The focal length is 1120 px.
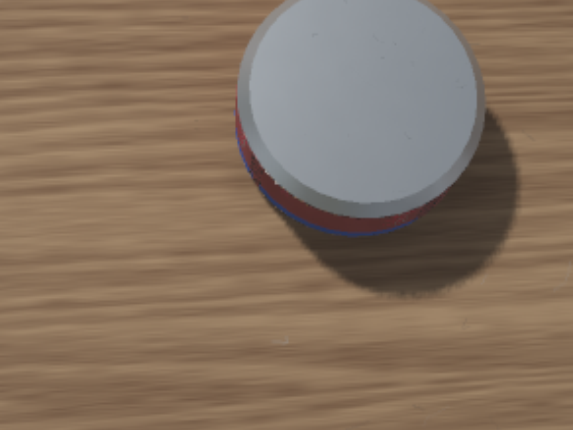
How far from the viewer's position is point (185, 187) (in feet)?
1.319

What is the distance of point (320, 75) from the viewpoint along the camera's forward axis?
0.379 metres

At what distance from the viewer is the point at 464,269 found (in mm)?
402

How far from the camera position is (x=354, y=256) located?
0.400m

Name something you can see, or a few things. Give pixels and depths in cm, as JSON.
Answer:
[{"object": "can", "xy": [358, 107], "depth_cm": 37.7}]

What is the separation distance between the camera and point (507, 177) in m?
0.411
